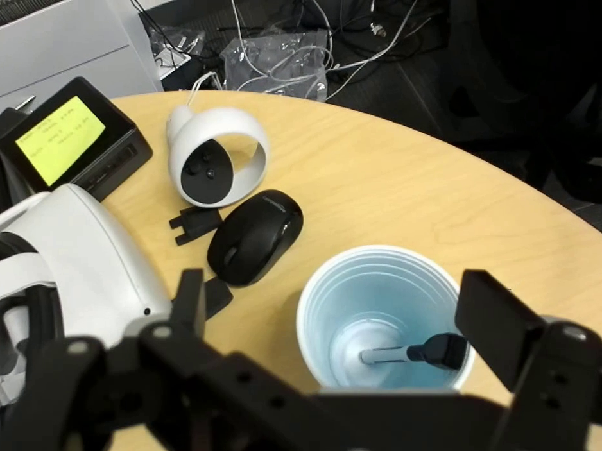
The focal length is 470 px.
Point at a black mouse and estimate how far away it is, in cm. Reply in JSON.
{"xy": [255, 238], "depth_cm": 39.7}
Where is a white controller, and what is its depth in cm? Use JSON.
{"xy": [217, 153], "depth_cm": 44.5}
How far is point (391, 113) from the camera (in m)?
1.31
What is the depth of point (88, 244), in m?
0.35
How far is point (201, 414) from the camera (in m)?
0.09
